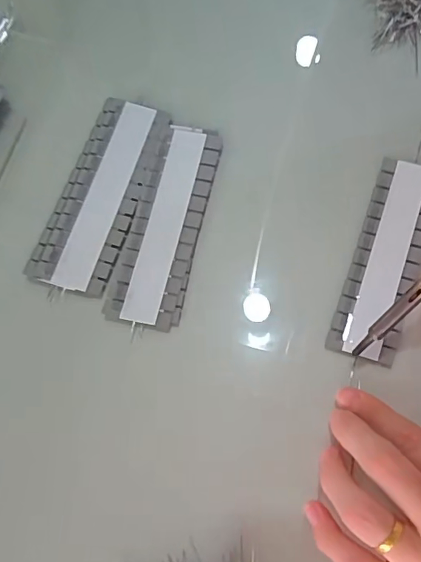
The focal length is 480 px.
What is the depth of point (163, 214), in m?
0.283
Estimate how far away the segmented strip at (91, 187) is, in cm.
28.9
